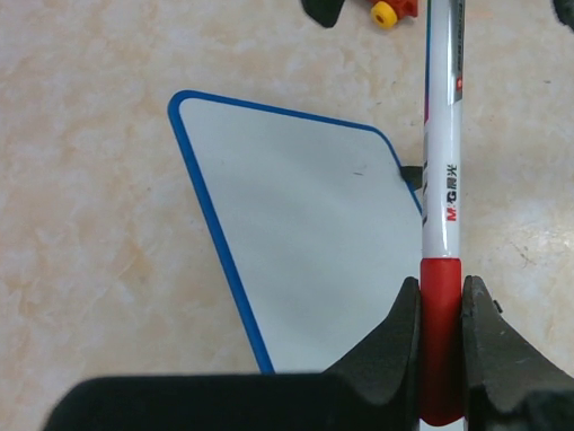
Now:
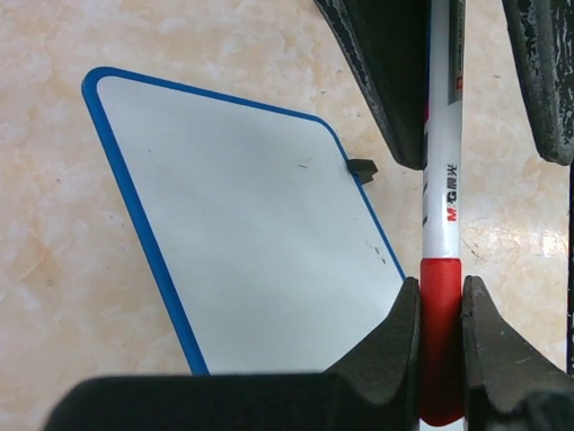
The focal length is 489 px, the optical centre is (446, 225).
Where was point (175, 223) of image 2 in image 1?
[243, 228]
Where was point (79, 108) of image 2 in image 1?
[166, 125]
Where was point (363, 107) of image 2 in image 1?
[416, 116]
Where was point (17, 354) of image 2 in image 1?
[116, 342]
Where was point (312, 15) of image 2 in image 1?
[369, 30]
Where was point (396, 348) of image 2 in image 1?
on the gripper
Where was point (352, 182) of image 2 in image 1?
[405, 188]
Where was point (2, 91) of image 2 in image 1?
[106, 113]
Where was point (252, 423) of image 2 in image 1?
on the gripper
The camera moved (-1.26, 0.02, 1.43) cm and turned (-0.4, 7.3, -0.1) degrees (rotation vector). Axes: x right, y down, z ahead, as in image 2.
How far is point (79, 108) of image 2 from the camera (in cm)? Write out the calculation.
Match in image 1: (166, 125)
Lens distortion: too large to triangulate
Depth by eye ≈ 42.6 cm
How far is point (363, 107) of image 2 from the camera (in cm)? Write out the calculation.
Match in image 1: (416, 116)
Lens distortion: small
With the camera's turn undone = (416, 116) rotated by (0.4, -7.3, 0.1) degrees = (353, 111)
Disparity in x = 353 − 363 = -10 px
Pixels from centre = 353 − 446 = -93 px
Depth = (focal length × move right − pixels from centre × move ahead) / disparity = (489 × (-1.26) − (-93) × 1.43) / (-10) = (-616.14 − (-132.99)) / (-10) = -483.15 / (-10) = 48.3 cm
